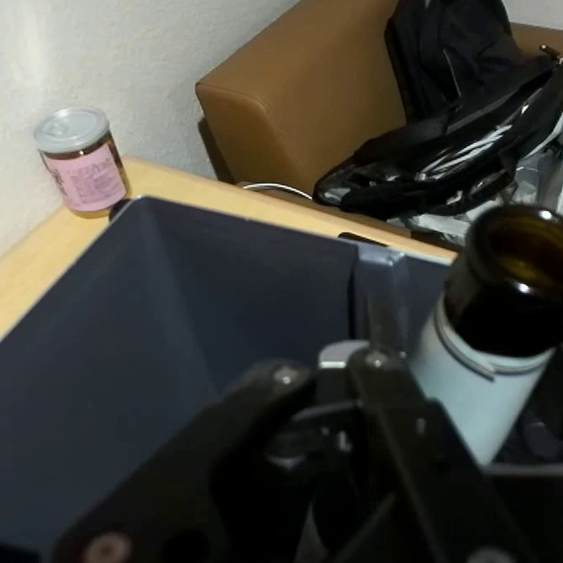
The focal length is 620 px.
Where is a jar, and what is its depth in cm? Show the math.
Location: (73, 137)
Edge pixels: (65, 109), (100, 216)
Apparent size = √((100 - 65)² + (216 - 109)²) = 113 px
True size ≈ 13.5 cm
Depth = focal length · true size / apparent size = 620 · 13.5 / 113 = 74.1 cm
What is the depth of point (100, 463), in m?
0.253
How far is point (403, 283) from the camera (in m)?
0.223
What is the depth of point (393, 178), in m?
0.840
